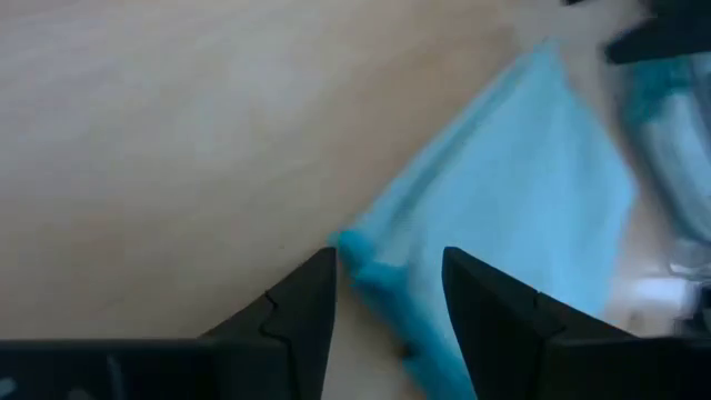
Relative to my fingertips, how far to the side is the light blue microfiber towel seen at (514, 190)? Right by 0.065 meters
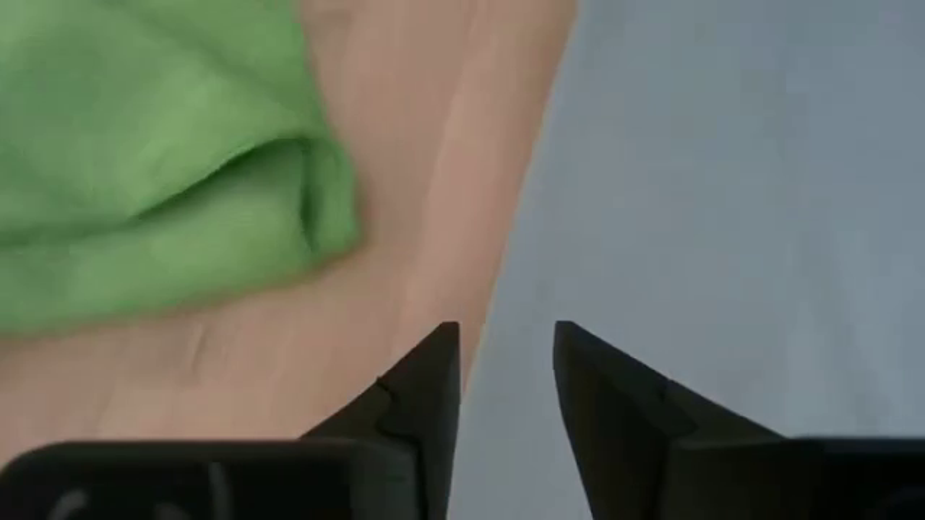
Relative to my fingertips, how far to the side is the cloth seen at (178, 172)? Left by 0.102 meters
